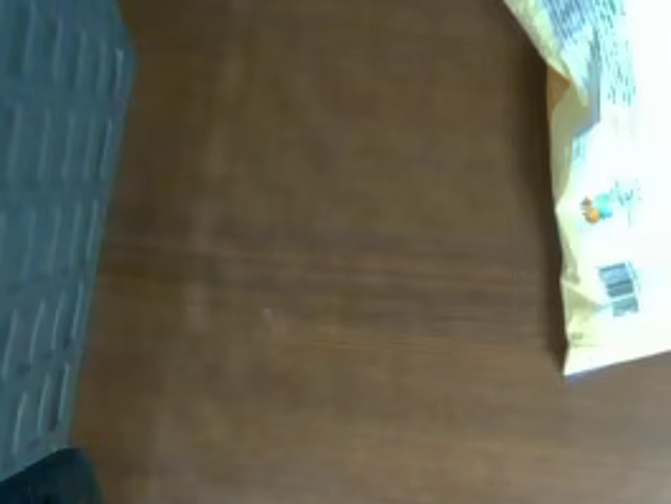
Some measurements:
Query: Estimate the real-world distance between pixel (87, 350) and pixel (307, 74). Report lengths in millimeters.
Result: 176
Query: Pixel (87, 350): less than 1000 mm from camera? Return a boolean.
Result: true
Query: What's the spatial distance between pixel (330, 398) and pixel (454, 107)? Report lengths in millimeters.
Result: 160
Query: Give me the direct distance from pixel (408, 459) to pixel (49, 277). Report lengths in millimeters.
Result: 188
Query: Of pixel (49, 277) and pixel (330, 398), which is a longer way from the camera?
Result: pixel (330, 398)
